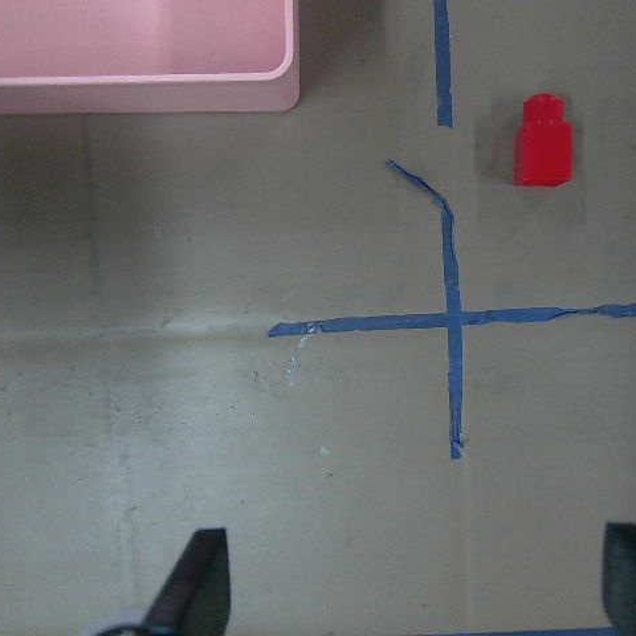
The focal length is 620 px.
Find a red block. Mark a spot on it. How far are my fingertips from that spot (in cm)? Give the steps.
Where the fingertips would meet: pixel (412, 539), depth ≈ 16.0 cm
Red block: pixel (545, 135), depth ≈ 39.7 cm
Forward = object depth - fingertip depth = 39.7 - 16.0 = 23.7 cm
Right of the fingertips ≈ 10.3 cm
Down from the fingertips ≈ -17.5 cm
Straight-line distance = √(forward² + right² + down²) = √(23.7² + 10.3² + (-17.5)²) = 31.2 cm
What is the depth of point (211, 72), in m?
0.426
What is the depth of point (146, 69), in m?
0.427
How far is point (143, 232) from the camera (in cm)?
43.8
